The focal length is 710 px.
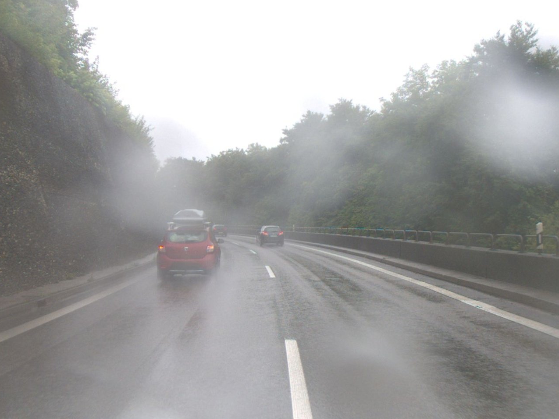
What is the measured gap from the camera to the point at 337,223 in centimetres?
7543

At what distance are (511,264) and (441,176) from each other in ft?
82.6

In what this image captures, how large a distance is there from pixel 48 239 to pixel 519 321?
1158 centimetres

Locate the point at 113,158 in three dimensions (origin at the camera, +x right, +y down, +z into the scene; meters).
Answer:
(-7.17, -2.10, 30.50)

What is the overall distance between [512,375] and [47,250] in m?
12.8

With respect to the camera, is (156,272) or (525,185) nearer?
(156,272)

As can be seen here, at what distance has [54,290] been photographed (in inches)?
619

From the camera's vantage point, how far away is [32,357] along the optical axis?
8319 millimetres

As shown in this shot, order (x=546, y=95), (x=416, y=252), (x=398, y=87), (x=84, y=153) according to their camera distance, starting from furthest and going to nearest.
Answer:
(x=398, y=87)
(x=546, y=95)
(x=416, y=252)
(x=84, y=153)

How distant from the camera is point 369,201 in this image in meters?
59.2

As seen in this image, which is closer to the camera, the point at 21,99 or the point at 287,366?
the point at 287,366

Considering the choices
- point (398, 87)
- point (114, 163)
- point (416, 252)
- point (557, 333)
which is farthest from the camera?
point (398, 87)

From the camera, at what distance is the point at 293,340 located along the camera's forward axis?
9525mm

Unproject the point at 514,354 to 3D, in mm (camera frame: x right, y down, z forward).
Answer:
(2865, 1687, 8654)

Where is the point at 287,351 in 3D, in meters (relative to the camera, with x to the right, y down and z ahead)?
(0.11, 1.68, 8.76)

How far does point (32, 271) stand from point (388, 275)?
10.9 m

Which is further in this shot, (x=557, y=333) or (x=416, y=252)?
(x=416, y=252)

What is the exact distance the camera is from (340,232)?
72.6m

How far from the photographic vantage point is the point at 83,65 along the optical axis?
101 ft

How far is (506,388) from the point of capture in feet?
22.0

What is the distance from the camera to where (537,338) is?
385 inches

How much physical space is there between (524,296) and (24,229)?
35.9ft

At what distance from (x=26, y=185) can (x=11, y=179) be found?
1045 millimetres
